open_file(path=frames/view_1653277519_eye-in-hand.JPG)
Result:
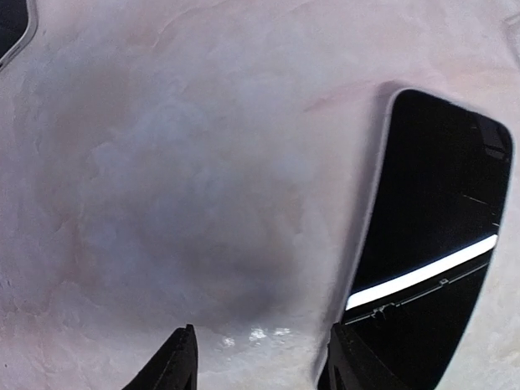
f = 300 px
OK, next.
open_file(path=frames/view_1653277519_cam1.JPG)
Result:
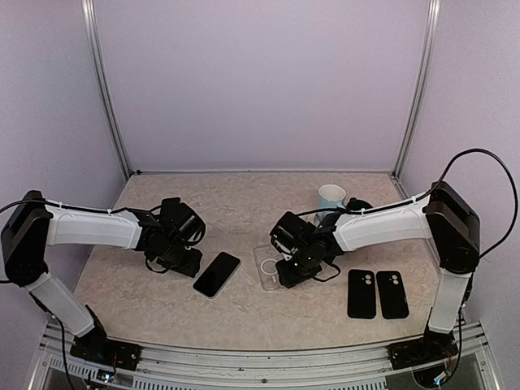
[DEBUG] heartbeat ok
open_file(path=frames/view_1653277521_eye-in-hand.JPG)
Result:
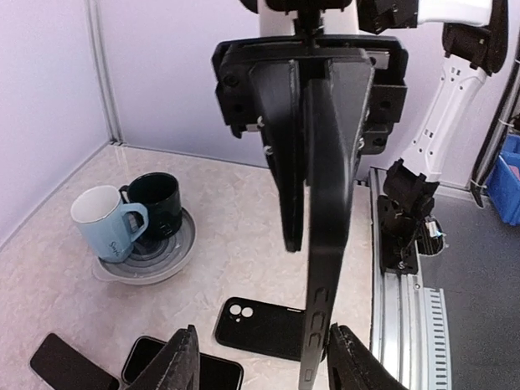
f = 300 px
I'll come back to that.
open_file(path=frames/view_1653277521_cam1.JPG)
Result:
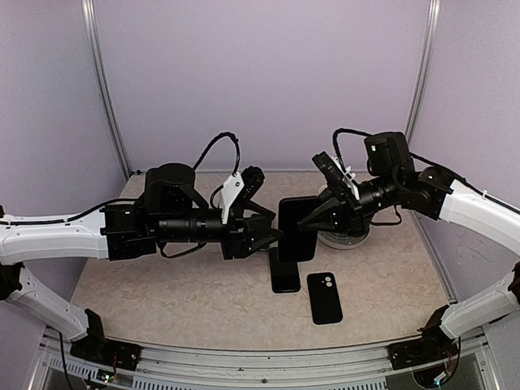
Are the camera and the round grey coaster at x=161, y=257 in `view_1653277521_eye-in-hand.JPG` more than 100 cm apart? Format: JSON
{"result": false}
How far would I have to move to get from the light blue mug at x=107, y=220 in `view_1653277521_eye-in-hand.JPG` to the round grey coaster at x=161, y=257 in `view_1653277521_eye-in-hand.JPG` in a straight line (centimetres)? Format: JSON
{"result_cm": 12.0}
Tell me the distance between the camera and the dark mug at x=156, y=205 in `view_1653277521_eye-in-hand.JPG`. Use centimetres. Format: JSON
{"result_cm": 43.3}
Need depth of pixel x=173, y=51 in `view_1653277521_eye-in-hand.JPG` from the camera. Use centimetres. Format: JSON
{"result_cm": 63.6}
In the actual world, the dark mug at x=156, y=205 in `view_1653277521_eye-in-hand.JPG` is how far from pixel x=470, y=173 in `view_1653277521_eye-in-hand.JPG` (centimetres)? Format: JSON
{"result_cm": 72.0}
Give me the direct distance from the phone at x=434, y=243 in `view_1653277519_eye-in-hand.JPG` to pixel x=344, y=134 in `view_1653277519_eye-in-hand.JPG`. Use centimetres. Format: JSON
{"result_cm": 6.4}
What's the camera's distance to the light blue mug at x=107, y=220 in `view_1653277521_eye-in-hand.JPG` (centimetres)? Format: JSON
{"result_cm": 37.6}
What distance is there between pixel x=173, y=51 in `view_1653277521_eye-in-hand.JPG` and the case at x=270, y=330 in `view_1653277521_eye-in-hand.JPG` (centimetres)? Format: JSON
{"result_cm": 63.3}
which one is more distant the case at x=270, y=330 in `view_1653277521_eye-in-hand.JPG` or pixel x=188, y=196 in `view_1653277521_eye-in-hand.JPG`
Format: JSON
{"result": "pixel x=188, y=196 in `view_1653277521_eye-in-hand.JPG`"}
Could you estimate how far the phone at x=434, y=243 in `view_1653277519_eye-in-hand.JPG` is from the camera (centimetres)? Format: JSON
{"result_cm": 11.7}
